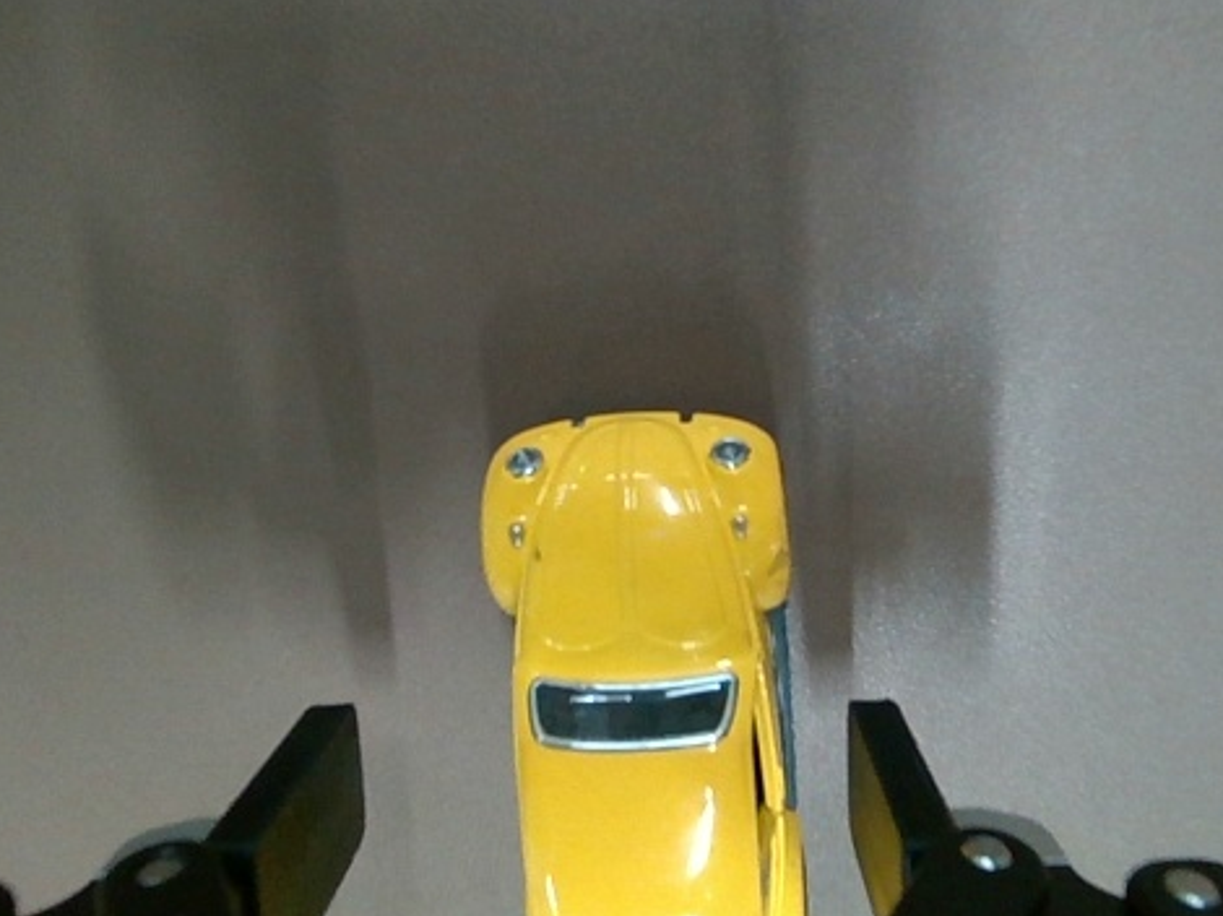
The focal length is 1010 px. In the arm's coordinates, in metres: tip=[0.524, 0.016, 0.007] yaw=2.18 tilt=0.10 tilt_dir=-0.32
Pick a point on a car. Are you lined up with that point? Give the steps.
Car: pixel (644, 701)
Spot straight below the gripper: (606, 729)
Gap right in the picture ≈ 0.010 m
Gap up in the picture ≈ 0.023 m
Picture right, in the arm's axes = (cos(yaw), sin(yaw)) = (cos(2.18), sin(2.18)) = (-0.572, 0.820)
Picture up, in the arm's axes = (-sin(yaw), cos(yaw)) = (-0.820, -0.572)
Move = gap right × picture right + gap up × picture up = 0.010 × (-0.572, 0.820) + 0.023 × (-0.820, -0.572) = (-0.025, -0.005) m
New position = tip + move = (0.524, 0.016) + (-0.025, -0.005) = (0.499, 0.011) m
Distance to move = √((-0.025)² + (-0.005)²) = 0.025 m
Lined up (within 0.02 m)? 0.025 ≥ 0.02, so no
